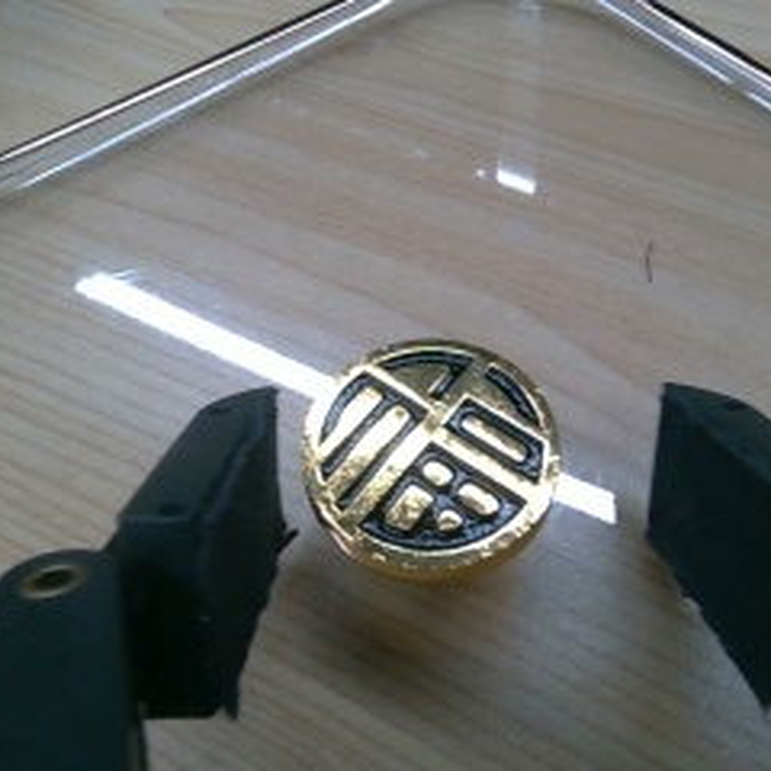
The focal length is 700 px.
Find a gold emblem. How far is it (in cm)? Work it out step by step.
Pixel: (428, 432)
Edges: (314, 498), (551, 418)
Span in pixels = √((551 − 314)² + (498 − 418)²) = 250 px
True span ≈ 3.2 cm
Distance from the camera = focal length × true span / span in pixels = 700 × 3.2 / 250 = 9.0 cm
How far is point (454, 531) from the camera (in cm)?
8.5
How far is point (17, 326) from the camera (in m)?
0.141
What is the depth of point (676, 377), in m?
0.126
